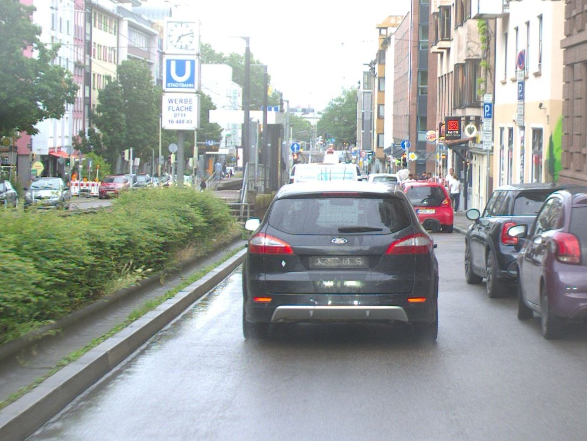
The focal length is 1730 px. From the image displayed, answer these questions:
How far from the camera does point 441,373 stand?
13979mm

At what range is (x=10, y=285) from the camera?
482 inches

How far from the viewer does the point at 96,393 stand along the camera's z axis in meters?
12.3

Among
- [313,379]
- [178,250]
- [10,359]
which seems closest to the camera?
[10,359]

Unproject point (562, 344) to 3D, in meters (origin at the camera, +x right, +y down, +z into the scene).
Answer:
(2.55, 1.17, 16.35)

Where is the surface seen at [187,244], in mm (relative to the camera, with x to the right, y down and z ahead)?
(-1556, 343, 25704)

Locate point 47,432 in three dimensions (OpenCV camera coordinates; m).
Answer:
(-1.46, 1.25, 10.39)

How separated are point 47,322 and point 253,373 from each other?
1.88m

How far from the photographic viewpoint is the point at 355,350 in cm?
1581

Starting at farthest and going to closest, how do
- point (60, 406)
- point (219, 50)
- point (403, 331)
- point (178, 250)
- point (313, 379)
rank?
point (219, 50)
point (178, 250)
point (403, 331)
point (313, 379)
point (60, 406)

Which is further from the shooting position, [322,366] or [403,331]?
[403,331]

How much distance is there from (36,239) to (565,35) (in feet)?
106

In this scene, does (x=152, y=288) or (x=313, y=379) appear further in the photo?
(x=152, y=288)

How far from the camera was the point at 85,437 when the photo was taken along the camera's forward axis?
34.2 feet

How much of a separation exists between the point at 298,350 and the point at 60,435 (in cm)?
532

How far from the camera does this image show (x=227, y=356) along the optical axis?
15.1m

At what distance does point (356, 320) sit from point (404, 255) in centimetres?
68

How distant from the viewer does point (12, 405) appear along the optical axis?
10451mm

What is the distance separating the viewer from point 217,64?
3801 cm

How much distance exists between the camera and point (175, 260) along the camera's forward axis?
938 inches

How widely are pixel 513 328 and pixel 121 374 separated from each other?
19.9ft

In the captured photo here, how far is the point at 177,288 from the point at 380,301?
24.9 feet

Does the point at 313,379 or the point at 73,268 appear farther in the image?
the point at 73,268
